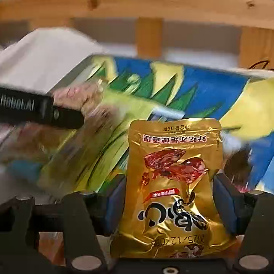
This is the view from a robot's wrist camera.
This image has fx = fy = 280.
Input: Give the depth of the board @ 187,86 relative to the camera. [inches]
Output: The board @ 187,86 sits about 16.0 inches away.
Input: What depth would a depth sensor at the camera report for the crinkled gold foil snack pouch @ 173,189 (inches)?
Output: Estimated at 5.7 inches.
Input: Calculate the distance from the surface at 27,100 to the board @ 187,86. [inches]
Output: Around 11.1 inches, point to point.
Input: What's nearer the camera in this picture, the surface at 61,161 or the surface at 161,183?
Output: The surface at 161,183 is in front.
